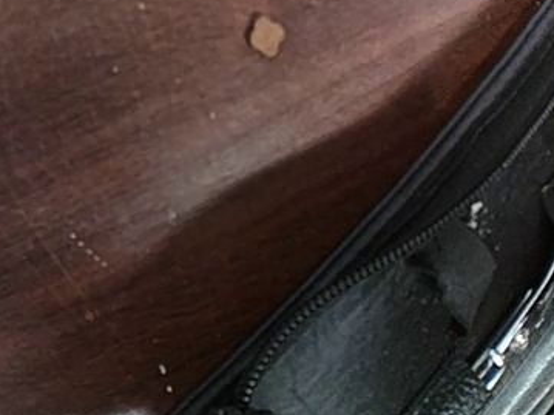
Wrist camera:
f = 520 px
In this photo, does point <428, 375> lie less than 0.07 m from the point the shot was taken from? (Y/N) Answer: N.
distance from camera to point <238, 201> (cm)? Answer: ~12.1 cm.
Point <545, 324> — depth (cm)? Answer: ~15.3 cm.
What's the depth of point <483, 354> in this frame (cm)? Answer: ~14.3 cm.
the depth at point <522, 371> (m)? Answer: ~0.154 m.
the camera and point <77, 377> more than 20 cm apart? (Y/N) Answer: N.
